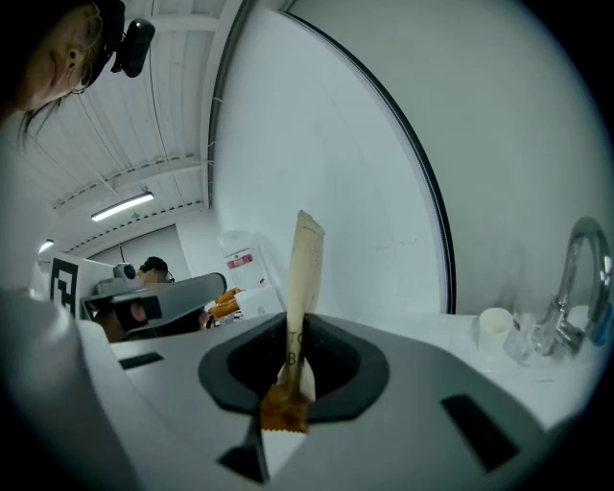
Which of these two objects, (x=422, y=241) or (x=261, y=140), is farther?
(x=261, y=140)

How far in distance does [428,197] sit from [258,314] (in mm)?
1039

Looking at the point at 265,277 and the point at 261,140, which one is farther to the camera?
the point at 265,277

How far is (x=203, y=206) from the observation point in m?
3.00

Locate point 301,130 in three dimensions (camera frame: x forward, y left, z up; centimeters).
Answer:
(44.3, 1.3, 40.2)

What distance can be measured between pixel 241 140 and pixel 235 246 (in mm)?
763

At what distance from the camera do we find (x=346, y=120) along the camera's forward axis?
12.30 inches

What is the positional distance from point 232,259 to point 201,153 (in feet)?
5.49

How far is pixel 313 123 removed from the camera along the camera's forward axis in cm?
39.5

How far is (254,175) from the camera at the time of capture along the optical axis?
81.9 cm

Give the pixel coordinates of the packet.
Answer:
[307, 272]

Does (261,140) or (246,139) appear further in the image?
(246,139)

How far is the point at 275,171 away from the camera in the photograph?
635mm

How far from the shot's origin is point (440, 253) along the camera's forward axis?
0.26 metres

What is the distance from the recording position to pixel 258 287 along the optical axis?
98.7 centimetres

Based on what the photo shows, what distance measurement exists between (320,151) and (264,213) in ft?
1.80

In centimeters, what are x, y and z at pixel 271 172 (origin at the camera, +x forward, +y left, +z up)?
(66.2, 16.5, 35.0)

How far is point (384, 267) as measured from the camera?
0.36 m
